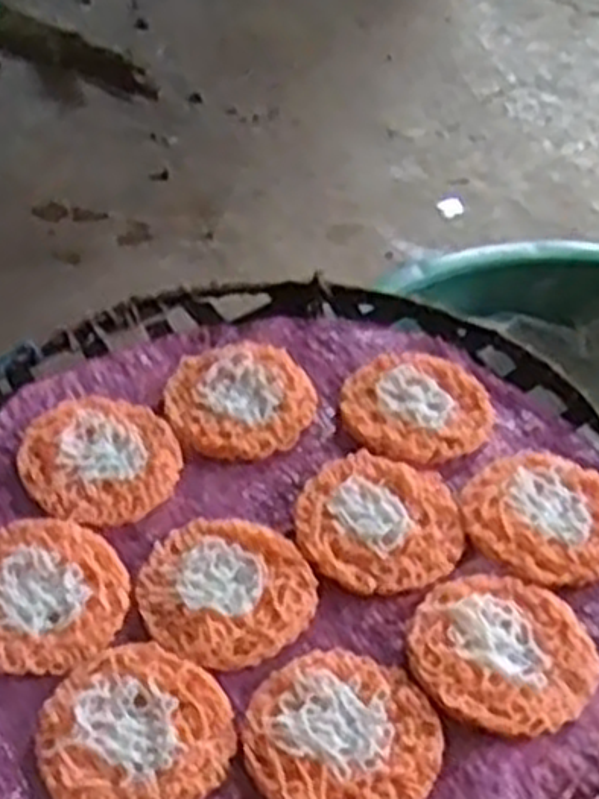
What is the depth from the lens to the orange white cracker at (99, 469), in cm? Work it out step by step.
Opposite edges: (15, 461), (183, 461)
True span parallel to the image plane ≈ 8.7 cm
Span in the image = 183 - 15 = 168 px
Focal length ≈ 1100 px
Depth = focal length * true span / span in the image = 1100 * 8.7 / 168 = 57.0 cm
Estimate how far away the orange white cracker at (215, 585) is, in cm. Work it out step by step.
Opposite edges: (133, 594), (318, 595)
True span parallel to the image plane ≈ 8.6 cm
Span in the image = sqrt((318 - 133)^2 + (595 - 594)^2) = 185 px
Depth = focal length * true span / span in the image = 1100 * 8.6 / 185 = 51.1 cm
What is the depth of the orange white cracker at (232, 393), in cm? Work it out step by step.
Opposite edges: (162, 401), (319, 401)
True span parallel to the image plane ≈ 8.6 cm
Span in the image = 319 - 162 = 157 px
Depth = focal length * true span / span in the image = 1100 * 8.6 / 157 = 60.3 cm
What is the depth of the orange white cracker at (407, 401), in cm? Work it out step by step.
Opposite edges: (339, 410), (494, 410)
True span parallel to the image plane ≈ 8.4 cm
Span in the image = 494 - 339 = 155 px
Depth = focal length * true span / span in the image = 1100 * 8.4 / 155 = 59.6 cm
